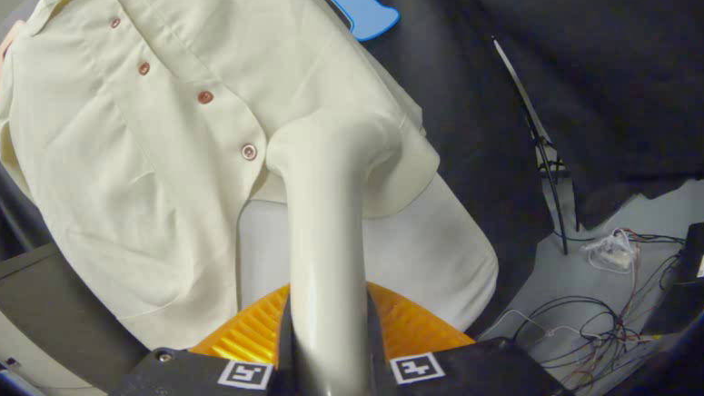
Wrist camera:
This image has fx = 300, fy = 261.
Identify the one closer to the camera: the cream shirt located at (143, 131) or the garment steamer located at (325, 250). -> Going with the garment steamer.
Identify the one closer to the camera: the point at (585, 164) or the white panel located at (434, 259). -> Going with the white panel located at (434, 259).
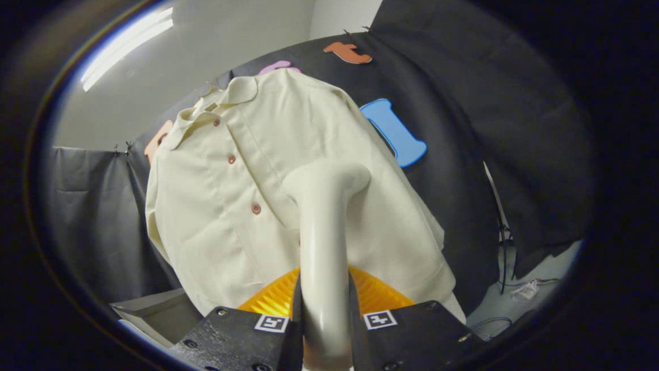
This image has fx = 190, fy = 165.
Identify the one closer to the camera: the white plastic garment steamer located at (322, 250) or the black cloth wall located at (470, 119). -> Going with the white plastic garment steamer.
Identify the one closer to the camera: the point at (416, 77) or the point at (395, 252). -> Going with the point at (395, 252).
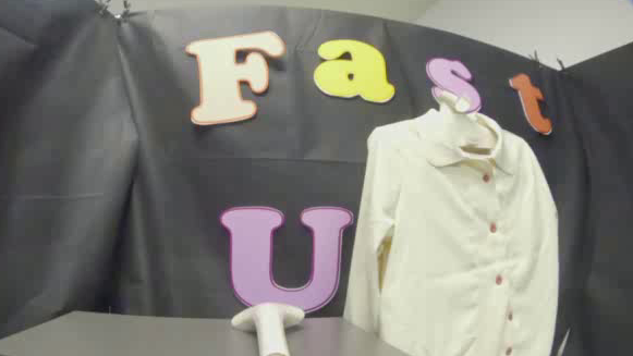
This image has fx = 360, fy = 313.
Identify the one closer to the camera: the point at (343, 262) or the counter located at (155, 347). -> Going with the counter located at (155, 347).
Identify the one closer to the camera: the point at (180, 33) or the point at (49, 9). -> Going with the point at (49, 9).
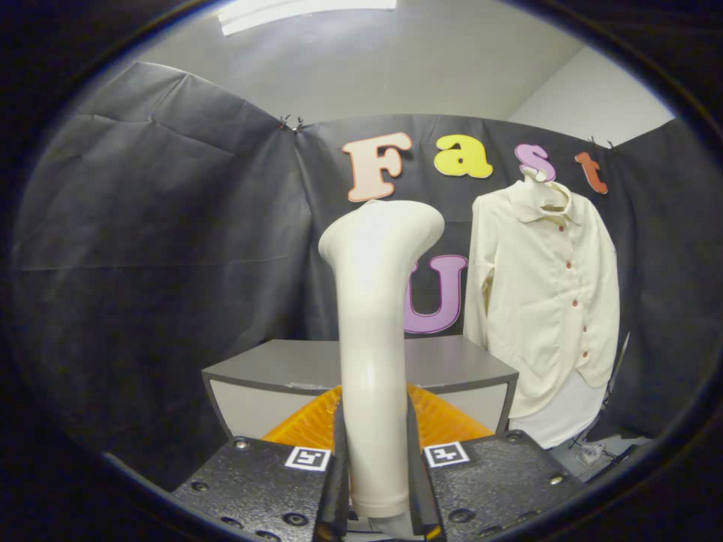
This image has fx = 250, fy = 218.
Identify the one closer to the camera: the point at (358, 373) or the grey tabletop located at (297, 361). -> Going with the point at (358, 373).
